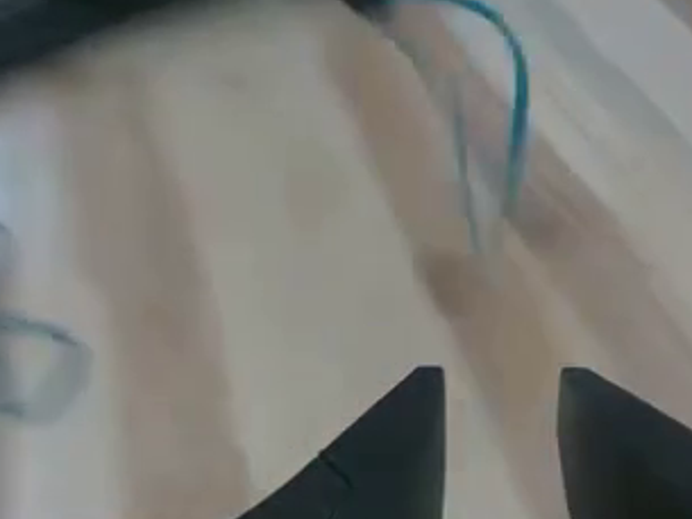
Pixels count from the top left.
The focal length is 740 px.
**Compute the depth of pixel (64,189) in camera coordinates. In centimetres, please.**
41.1

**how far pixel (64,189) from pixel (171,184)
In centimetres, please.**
6.4

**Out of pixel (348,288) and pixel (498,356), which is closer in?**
pixel (498,356)

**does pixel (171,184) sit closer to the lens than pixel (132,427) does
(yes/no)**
No.

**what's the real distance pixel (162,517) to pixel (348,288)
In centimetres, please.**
11.2

